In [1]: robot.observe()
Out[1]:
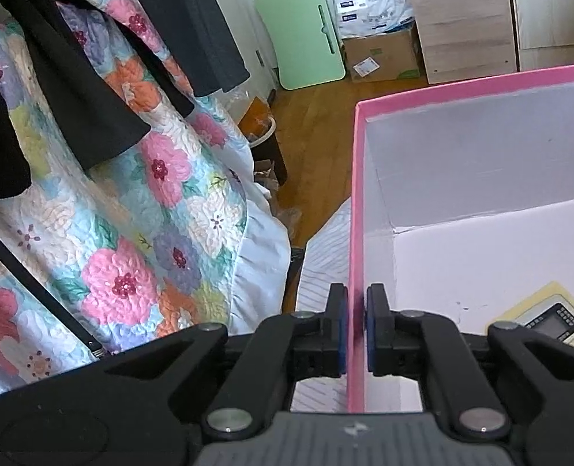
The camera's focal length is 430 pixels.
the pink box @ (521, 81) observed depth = 216 mm
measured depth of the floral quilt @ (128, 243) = 724 mm
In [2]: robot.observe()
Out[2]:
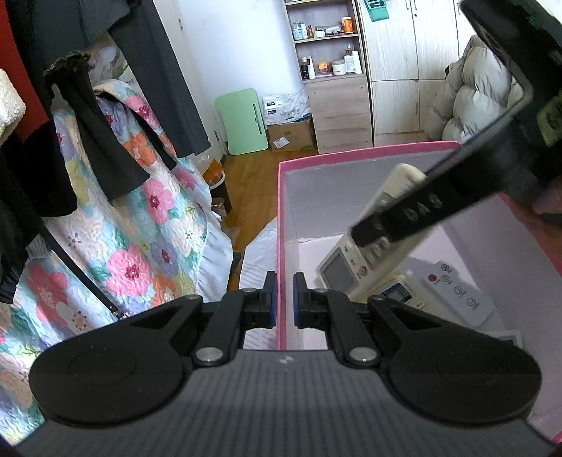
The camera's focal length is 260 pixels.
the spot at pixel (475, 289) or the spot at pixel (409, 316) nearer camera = the spot at pixel (409, 316)
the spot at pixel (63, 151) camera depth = 437 mm
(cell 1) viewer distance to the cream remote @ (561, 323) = 195 mm
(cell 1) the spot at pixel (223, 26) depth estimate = 762 mm
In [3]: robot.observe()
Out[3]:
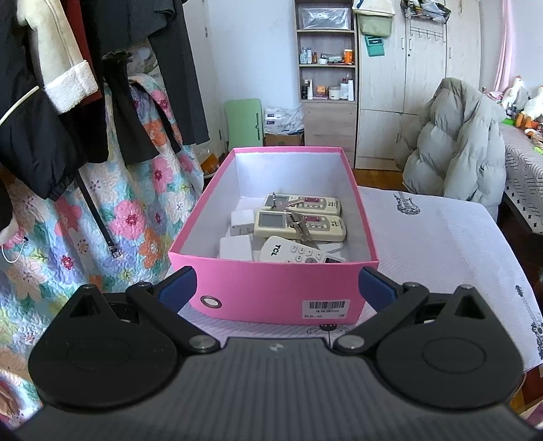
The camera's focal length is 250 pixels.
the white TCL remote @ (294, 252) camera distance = 335 mm
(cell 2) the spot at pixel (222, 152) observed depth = 2350 mm
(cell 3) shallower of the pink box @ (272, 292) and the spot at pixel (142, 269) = the pink box @ (272, 292)
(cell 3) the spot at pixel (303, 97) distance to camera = 2002 mm
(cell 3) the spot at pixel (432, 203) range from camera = 464 mm
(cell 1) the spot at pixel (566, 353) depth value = 68 mm
